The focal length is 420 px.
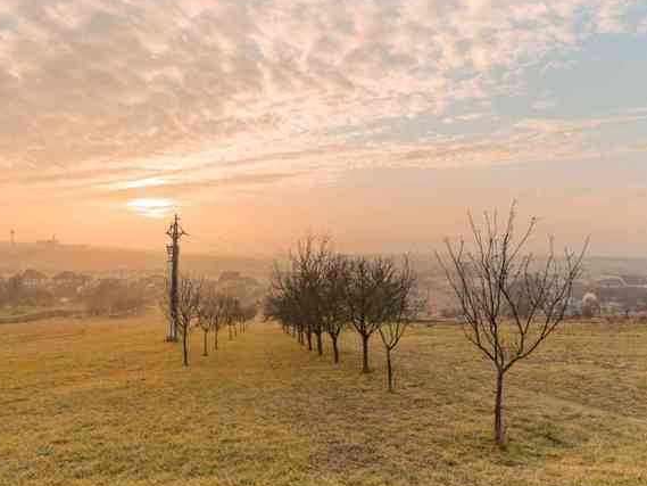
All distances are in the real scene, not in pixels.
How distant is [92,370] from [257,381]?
1041cm

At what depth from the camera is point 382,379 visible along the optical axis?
61.6 ft

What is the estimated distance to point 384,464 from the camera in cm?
906

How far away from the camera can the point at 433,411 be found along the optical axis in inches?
538

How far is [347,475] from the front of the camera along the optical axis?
332 inches

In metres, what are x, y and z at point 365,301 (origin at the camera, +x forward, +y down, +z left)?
(20.69, 2.95, -1.88)

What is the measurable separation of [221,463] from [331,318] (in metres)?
16.0

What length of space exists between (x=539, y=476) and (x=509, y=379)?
11931 millimetres

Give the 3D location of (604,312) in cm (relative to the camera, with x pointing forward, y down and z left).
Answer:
(7385, 1182, -4500)

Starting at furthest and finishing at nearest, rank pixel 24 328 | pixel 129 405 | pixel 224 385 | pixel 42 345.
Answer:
pixel 24 328, pixel 42 345, pixel 224 385, pixel 129 405

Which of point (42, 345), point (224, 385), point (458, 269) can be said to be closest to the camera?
point (458, 269)

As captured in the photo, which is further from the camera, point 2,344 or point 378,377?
point 2,344

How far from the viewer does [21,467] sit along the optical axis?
8335mm

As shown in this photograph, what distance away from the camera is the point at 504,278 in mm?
11037

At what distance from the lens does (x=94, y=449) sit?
9.56 m

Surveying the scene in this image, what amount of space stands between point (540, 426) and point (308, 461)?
23.1ft

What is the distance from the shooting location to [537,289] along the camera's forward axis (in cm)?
1218

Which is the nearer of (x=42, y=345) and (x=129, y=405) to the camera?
(x=129, y=405)

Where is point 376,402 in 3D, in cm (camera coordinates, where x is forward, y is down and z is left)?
(1479, 568, -176)

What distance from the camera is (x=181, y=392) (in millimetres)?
16140

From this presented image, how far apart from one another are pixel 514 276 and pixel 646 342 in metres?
27.5

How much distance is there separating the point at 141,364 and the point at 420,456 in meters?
19.6

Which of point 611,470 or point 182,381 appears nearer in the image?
point 611,470
